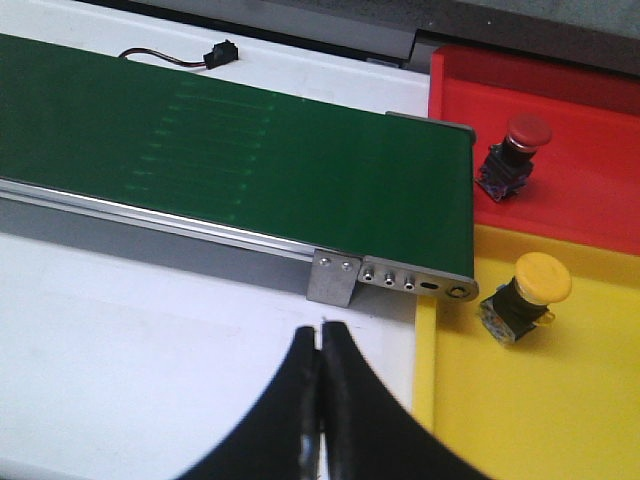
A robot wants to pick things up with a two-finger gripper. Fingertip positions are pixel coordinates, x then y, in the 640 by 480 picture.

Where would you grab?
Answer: [[490, 270], [562, 327]]

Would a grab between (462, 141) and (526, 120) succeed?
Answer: No

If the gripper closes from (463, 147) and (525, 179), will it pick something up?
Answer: No

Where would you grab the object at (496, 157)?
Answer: [[485, 138], [548, 167]]

